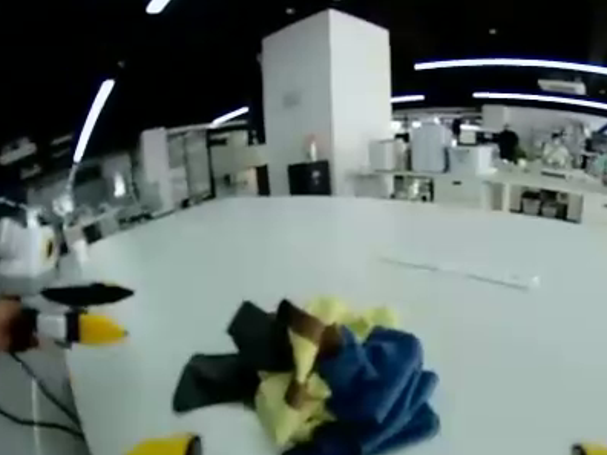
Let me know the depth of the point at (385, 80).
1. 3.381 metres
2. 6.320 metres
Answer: 1.
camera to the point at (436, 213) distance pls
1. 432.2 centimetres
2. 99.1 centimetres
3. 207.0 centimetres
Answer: 2.
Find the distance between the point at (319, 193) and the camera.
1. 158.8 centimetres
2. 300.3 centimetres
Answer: 2.
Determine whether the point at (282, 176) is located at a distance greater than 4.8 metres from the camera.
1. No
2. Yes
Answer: 1.
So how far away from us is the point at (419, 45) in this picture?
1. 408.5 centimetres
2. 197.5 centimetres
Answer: 1.
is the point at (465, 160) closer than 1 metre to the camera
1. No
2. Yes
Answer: 1.
